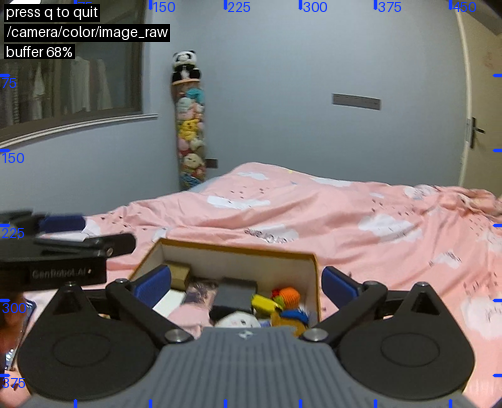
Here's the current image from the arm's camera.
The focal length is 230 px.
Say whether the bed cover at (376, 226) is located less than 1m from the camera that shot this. Yes.
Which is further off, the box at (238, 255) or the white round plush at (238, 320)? It would be the box.
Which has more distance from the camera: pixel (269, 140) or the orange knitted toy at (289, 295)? Pixel (269, 140) is further away.
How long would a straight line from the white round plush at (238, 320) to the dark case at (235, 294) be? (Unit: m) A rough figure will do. Somewhere around 0.10m.
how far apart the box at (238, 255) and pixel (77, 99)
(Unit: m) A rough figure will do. Close to 1.62m.
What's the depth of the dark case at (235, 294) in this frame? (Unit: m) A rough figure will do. 0.42m.
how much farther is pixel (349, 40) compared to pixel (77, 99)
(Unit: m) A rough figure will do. Looks like 0.29m.
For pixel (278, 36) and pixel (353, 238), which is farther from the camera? Pixel (278, 36) is the more distant one.
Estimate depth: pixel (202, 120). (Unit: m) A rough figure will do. Looks like 2.05m.
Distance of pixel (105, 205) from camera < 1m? No.
